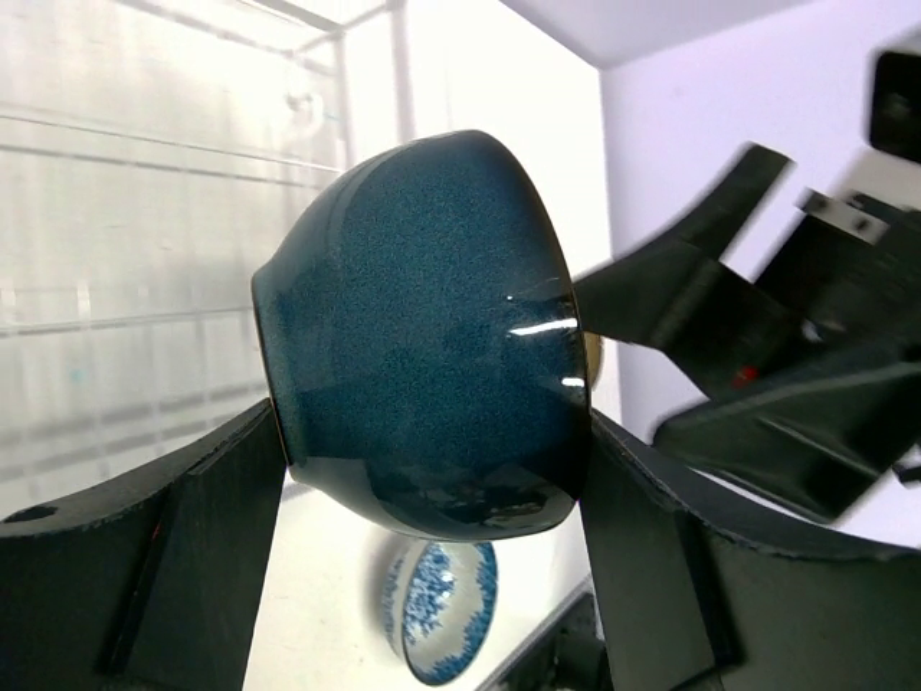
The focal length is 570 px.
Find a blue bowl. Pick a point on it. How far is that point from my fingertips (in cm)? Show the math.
Where the fingertips would meet: pixel (435, 416), depth: about 14.9 cm
Blue bowl: pixel (420, 331), depth: about 11.5 cm
Forward = object depth - fingertip depth = 11.5 - 14.9 = -3.4 cm
Right of the fingertips: about -0.2 cm
Down from the fingertips: about -2.1 cm
Distance = sqrt(forward^2 + right^2 + down^2) = sqrt((-3.4)^2 + (-0.2)^2 + (-2.1)^2) = 4.0 cm
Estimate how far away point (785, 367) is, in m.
0.236
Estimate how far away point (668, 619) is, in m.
0.083
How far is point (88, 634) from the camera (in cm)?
6.6
